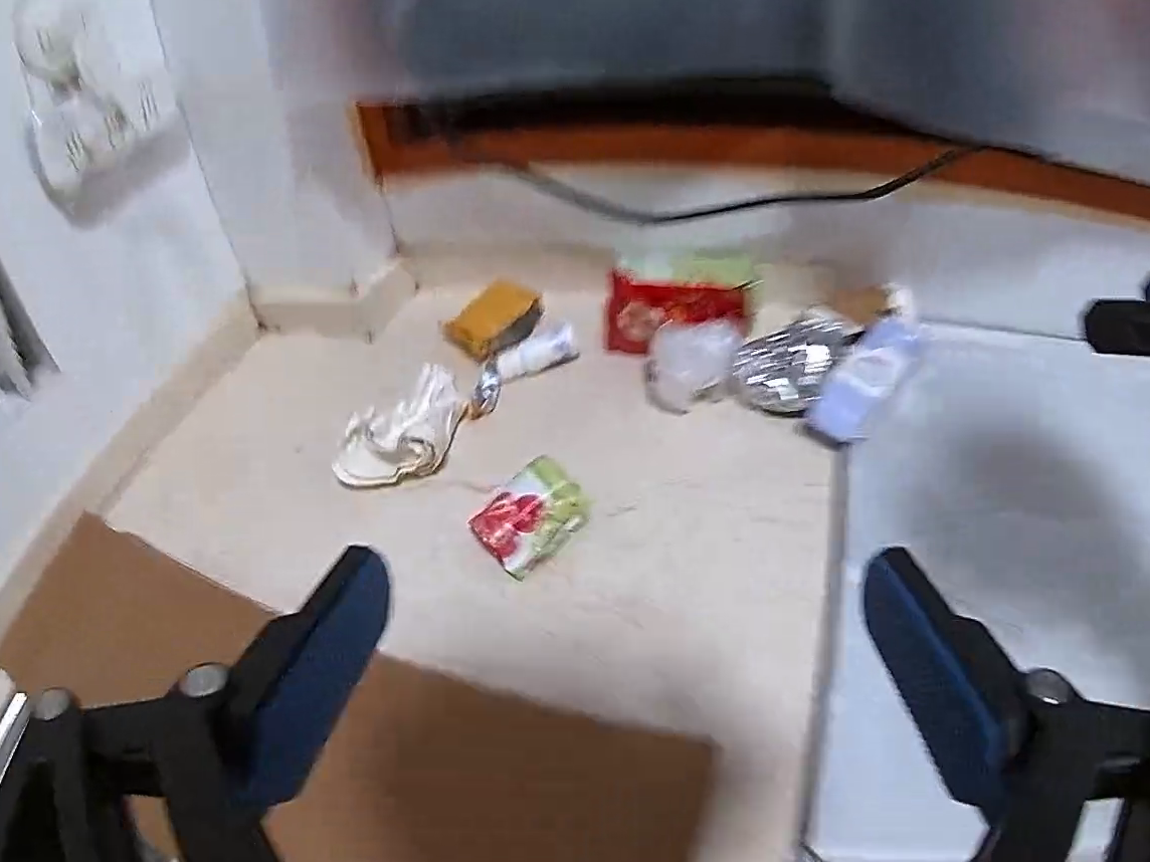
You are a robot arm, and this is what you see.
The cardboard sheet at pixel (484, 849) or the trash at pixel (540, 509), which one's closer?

Closer: the cardboard sheet

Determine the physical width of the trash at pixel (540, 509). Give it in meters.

Close to 0.06 m.

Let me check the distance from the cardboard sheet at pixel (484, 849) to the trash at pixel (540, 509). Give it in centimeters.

Roughly 18 cm.

